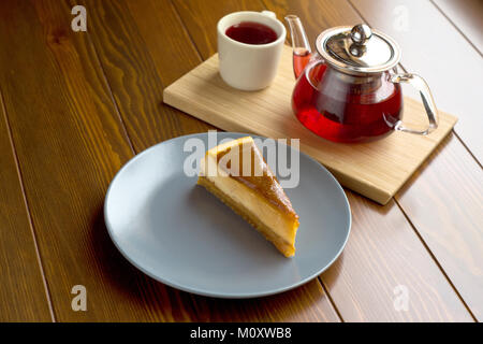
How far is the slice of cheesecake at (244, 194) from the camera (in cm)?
73.5
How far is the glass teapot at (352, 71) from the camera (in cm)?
81.2
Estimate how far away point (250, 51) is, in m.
0.92
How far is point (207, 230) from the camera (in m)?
0.71
